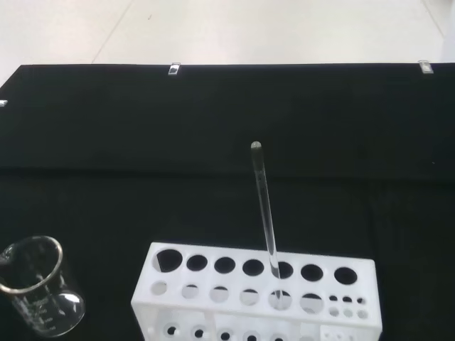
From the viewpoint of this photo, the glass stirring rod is 31.9 cm away.
